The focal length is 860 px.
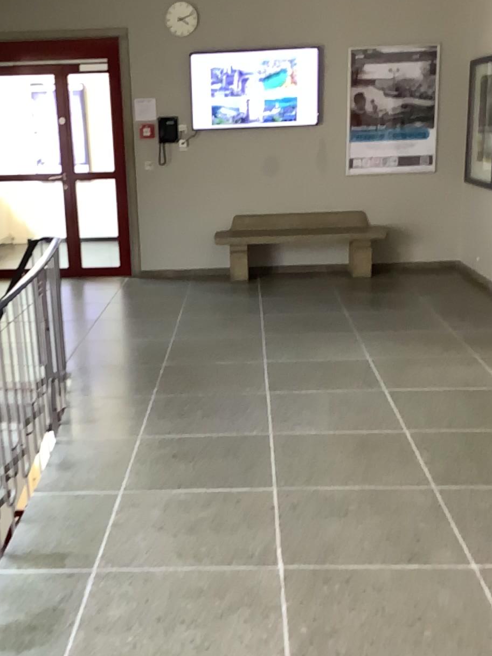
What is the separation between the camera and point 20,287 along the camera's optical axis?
3998 mm

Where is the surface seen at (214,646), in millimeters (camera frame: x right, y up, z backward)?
(-98, -994, -2659)

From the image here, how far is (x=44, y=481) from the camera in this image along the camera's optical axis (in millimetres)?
3892

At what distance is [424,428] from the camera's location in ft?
14.6

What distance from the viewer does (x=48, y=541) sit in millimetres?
3334

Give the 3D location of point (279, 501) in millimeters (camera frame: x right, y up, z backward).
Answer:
(142, -739, -3661)

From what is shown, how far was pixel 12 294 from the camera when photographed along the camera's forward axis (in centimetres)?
387

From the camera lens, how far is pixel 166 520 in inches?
138

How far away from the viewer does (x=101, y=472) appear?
13.0 ft

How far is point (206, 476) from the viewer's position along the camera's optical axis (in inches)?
155

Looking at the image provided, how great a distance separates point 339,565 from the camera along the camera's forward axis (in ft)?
10.2

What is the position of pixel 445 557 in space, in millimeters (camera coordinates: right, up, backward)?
(726, -840, -3168)
